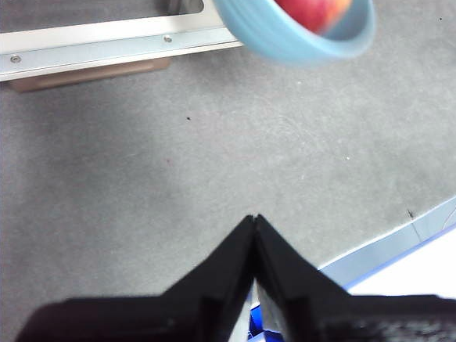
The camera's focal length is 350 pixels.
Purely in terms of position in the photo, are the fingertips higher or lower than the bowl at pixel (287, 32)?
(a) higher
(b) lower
b

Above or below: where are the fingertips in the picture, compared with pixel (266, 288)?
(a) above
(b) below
a

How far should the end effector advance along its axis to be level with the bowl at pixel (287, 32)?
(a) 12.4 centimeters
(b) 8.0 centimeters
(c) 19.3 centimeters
a

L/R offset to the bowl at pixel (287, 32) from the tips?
right: 1.9 centimeters

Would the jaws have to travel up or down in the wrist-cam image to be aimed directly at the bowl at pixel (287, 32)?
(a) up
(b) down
a

